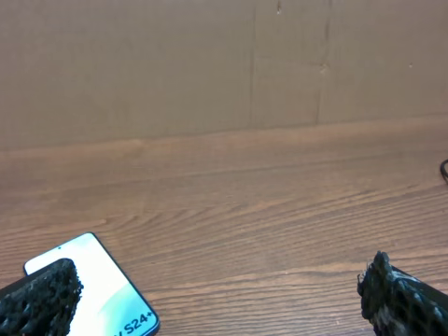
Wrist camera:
Q: Give me the side offset to the phone at (106, 294), measured from the fingertips.
A: 11 cm left
Q: how far ahead along the gripper direction is the phone at (106, 294)
A: 13 cm
